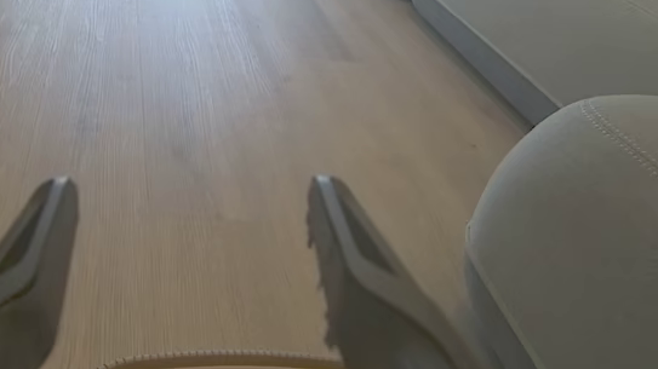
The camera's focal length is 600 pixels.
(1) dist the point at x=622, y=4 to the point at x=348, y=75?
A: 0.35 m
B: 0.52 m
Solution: B
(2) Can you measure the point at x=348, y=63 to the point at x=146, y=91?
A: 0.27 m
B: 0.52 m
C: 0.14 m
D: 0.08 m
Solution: B
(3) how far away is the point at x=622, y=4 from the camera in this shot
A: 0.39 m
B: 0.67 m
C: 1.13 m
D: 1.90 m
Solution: C
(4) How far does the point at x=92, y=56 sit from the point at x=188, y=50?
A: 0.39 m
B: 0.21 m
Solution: B
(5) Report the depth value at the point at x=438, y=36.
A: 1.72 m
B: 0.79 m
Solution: A
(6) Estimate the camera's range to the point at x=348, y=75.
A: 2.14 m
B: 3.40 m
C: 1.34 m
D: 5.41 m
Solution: C
